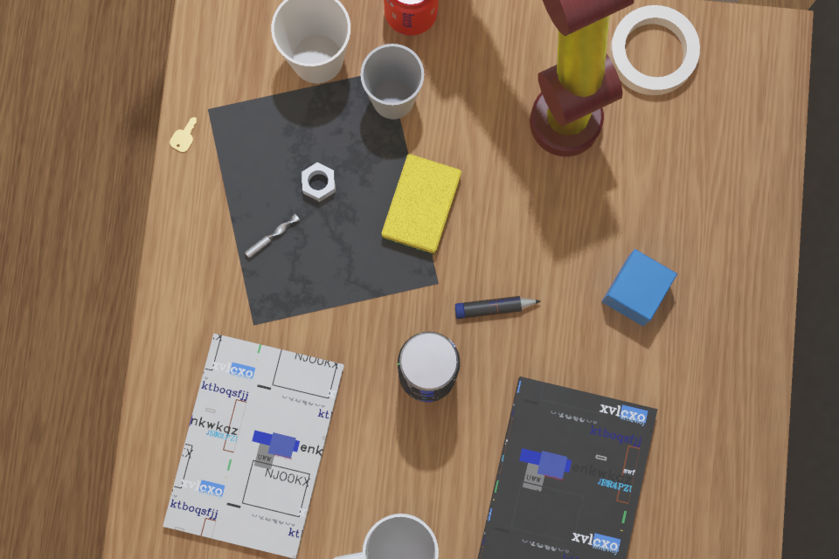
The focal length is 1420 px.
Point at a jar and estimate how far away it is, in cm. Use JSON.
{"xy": [428, 366], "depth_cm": 154.2}
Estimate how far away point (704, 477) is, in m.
1.675
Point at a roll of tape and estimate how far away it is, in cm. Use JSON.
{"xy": [667, 21], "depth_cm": 174.2}
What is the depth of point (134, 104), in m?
2.448
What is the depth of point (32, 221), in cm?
241.5
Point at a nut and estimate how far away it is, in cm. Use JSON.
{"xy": [315, 171], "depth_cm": 171.5}
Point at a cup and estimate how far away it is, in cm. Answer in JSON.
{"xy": [392, 79], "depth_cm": 174.4}
